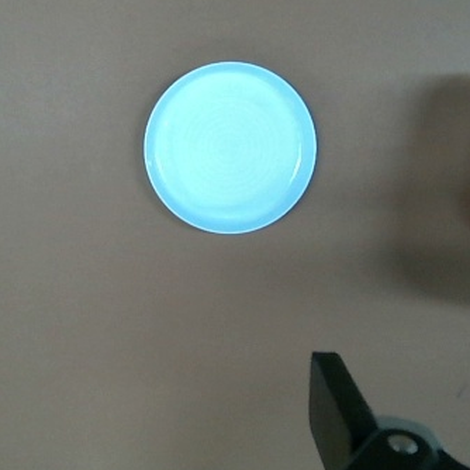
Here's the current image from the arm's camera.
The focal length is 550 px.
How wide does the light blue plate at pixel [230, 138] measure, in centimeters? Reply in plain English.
Width-wise, the light blue plate at pixel [230, 138] comes in at 18.7 cm.
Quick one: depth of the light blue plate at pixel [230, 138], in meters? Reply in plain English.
The z-distance from the camera to the light blue plate at pixel [230, 138] is 0.604 m.
